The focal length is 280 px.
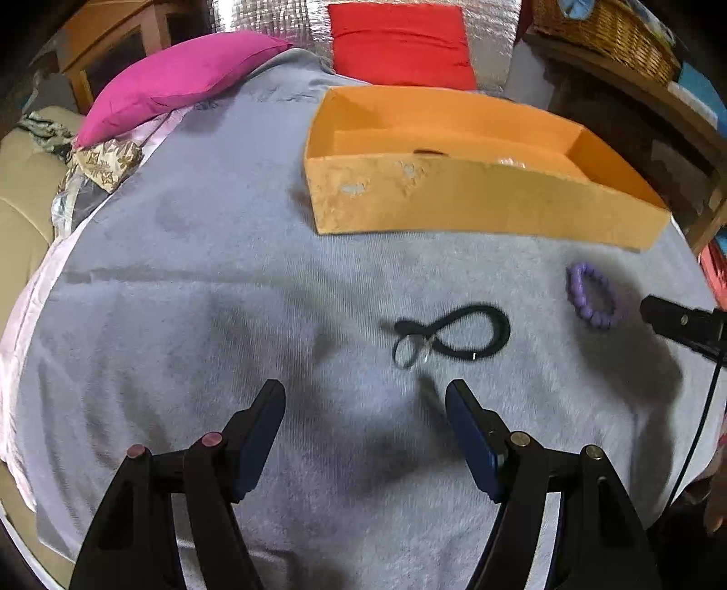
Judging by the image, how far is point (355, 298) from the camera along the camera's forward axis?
16.3 centimetres

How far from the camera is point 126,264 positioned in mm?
187

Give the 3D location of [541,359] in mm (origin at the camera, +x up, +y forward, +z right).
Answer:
(-28, 137, 104)

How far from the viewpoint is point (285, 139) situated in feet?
0.96

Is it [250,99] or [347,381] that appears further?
[250,99]

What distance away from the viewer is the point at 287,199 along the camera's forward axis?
0.22 m

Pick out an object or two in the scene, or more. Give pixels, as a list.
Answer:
- red cushion (400,46)
- black cord necklace (454,333)
- pink cushion (177,81)
- bracelet (593,295)
- wicker basket (604,32)

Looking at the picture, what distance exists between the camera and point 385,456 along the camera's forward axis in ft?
0.38

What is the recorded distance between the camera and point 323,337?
0.491 ft

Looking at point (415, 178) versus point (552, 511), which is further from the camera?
point (415, 178)

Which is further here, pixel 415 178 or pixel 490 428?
pixel 415 178

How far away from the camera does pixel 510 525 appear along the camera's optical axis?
0.04 metres

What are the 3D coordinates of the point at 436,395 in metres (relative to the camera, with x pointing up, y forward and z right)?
(-0.041, 0.131, 0.036)

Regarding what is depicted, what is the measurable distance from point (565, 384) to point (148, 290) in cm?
29.3

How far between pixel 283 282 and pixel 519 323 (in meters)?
0.15

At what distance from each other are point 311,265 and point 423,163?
0.10 metres

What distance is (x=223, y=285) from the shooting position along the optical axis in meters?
0.17

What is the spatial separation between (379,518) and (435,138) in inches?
14.12
